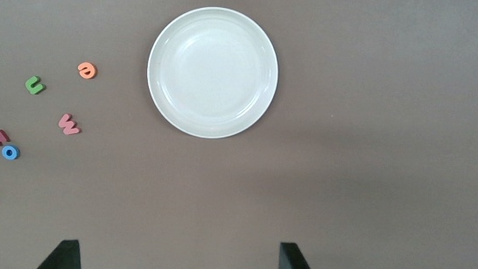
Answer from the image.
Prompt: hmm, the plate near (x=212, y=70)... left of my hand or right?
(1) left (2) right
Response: (2)

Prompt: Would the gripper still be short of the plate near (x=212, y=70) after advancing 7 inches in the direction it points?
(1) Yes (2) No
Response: (1)

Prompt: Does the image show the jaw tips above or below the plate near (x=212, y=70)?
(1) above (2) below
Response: (2)

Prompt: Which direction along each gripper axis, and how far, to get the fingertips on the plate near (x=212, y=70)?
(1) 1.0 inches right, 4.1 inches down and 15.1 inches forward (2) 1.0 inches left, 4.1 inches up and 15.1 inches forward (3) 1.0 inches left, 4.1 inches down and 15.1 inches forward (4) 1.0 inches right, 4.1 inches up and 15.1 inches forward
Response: (4)

